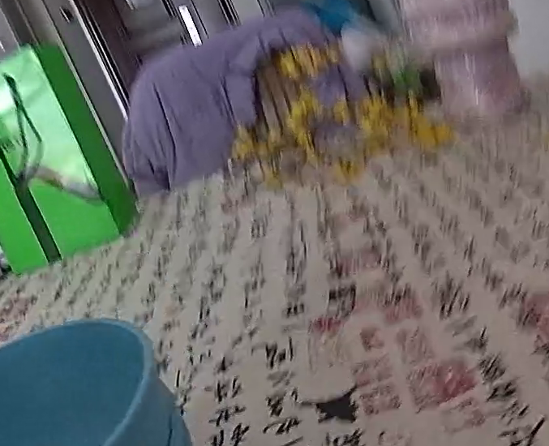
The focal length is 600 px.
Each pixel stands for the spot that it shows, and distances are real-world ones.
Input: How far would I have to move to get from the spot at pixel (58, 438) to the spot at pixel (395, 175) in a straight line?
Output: About 46.5cm
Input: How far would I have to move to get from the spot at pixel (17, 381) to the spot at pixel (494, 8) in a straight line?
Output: About 63.2cm
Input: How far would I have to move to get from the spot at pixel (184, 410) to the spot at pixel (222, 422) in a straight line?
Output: About 3.1cm
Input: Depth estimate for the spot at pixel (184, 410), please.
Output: About 35.6cm
